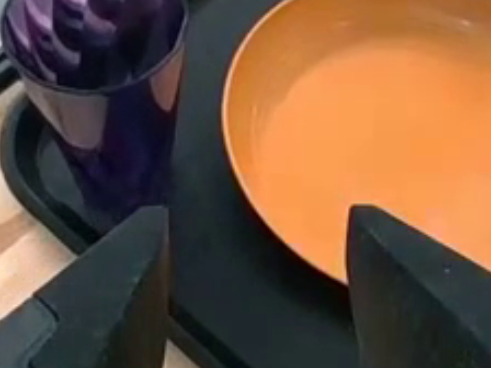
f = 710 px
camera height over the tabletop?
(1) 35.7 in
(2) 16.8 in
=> 2
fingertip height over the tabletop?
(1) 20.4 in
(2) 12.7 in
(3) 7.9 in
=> 2
